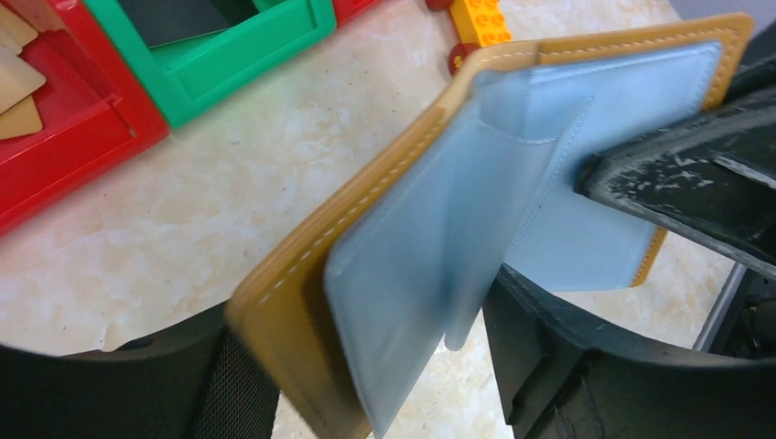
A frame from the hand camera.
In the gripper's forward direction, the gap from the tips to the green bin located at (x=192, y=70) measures 10.3 centimeters.
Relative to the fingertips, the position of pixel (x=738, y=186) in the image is higher.
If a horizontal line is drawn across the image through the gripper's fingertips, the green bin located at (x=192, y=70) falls above it.
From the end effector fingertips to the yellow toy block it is 24.2 centimeters.
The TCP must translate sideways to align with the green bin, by 10.2 centimeters left.
